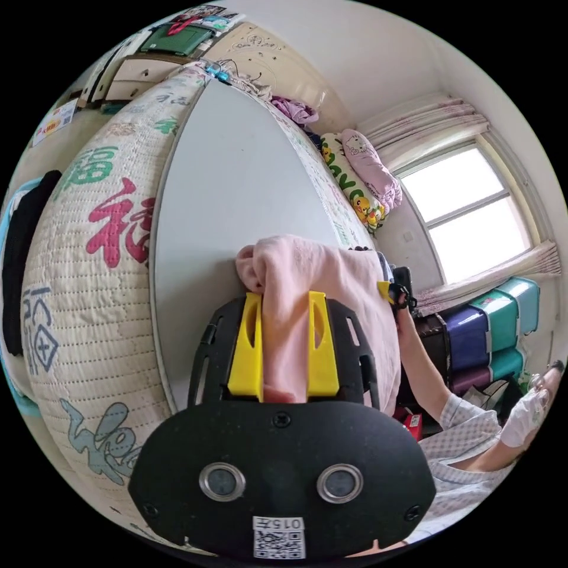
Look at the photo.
Of the spot at pixel <225, 420> and the spot at pixel <184, 187>, the one sitting further away is the spot at pixel <184, 187>.
A straight line from the spot at pixel <187, 205> to the spot at pixel <313, 160> would be 41 inches long.
The range from the camera to the spot at pixel <313, 160> is 34 inches.
The camera sees the spot at pixel <187, 205> at a depth of 6 inches.
From the lens, the spot at pixel <328, 204> is about 25 inches away.
The camera is separated from the spot at pixel <345, 351> by 3 inches.
The spot at pixel <276, 177> has a depth from the camera of 14 inches.
distance from the spot at pixel <345, 351> to the spot at pixel <276, 177> is roughly 16 inches
